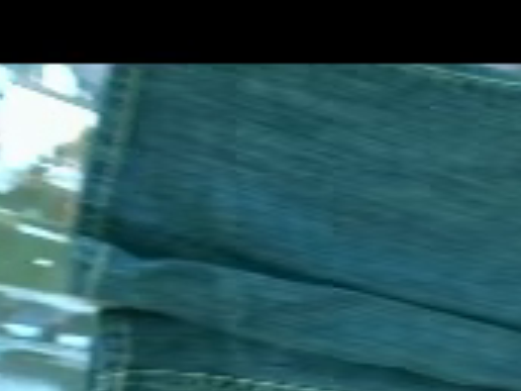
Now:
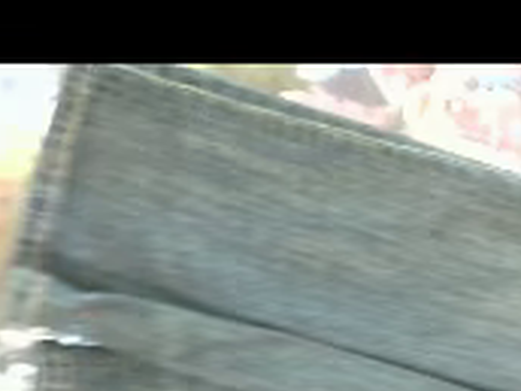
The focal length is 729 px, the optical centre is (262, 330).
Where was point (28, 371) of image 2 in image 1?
[92, 343]
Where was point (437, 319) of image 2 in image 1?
[520, 269]
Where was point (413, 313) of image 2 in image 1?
[494, 263]
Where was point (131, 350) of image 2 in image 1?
[195, 314]
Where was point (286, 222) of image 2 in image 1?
[356, 171]
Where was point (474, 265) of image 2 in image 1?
out of view
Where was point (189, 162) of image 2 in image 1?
[249, 108]
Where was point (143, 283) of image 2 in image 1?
[205, 244]
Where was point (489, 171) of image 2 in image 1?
out of view
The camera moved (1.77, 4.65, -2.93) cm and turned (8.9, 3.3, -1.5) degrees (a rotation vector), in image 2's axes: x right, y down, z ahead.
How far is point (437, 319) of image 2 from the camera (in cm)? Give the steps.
Match in image 1: (520, 269)
Lens distortion: small
Without the rotation = (520, 269) rotated by (-8.9, -3.3, 1.5) degrees = (474, 389)
Parallax in y = 389 - 319 = 70 px
Pixels from centre = 389 - 330 = 59 px
Depth = (focal length * move down - pixels from centre * move ahead) / parallax = (729 * 4.65 - 59 * (-2.93)) / 70 = (3389.85 - (-172.87)) / 70 = 3562.72 / 70 = 50.9 cm
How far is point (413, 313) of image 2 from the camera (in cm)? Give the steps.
Match in image 1: (494, 263)
Lens distortion: small
Without the rotation = (494, 263) rotated by (-8.9, -3.3, 1.5) degrees = (448, 382)
Parallax in y = 382 - 313 = 69 px
Pixels from centre = 382 - 330 = 52 px
Depth = (focal length * move down - pixels from centre * move ahead) / parallax = (729 * 4.65 - 52 * (-2.93)) / 69 = (3389.85 - (-152.36)) / 69 = 3542.21 / 69 = 51.3 cm
